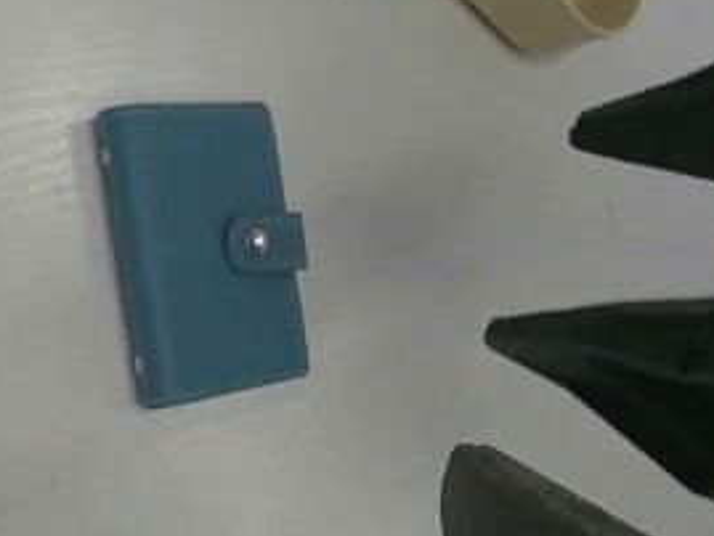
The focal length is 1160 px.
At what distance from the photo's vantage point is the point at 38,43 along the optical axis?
0.387 metres

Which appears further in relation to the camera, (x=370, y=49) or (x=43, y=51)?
(x=370, y=49)

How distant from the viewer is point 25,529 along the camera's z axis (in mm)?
359

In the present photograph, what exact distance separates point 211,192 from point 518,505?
11.82 inches

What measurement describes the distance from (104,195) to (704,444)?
0.679 feet

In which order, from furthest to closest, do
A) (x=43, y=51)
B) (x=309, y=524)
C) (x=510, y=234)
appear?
(x=510, y=234)
(x=309, y=524)
(x=43, y=51)

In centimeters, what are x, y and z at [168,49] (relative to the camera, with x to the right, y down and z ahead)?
(-7.1, -8.1, 42.7)

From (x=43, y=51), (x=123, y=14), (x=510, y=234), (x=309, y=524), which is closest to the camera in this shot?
(x=43, y=51)

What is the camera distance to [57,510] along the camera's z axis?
0.368m

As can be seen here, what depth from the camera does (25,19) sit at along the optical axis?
1.261ft

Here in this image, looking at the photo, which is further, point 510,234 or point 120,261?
point 510,234

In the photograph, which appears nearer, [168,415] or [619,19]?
[168,415]

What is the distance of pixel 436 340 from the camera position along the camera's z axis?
20.14 inches

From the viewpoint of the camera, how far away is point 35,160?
380mm

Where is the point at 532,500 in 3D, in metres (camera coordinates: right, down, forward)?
(0.018, 0.024, 0.123)

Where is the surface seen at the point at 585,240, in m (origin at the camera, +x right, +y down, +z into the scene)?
(0.109, -0.013, 0.598)

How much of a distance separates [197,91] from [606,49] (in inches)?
10.82

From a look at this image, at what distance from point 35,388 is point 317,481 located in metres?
0.130

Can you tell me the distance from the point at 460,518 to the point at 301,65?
35.0 cm

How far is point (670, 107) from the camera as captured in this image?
0.372 metres

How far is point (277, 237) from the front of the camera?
1.393ft

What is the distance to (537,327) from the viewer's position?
346 mm

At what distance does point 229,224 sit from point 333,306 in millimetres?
73
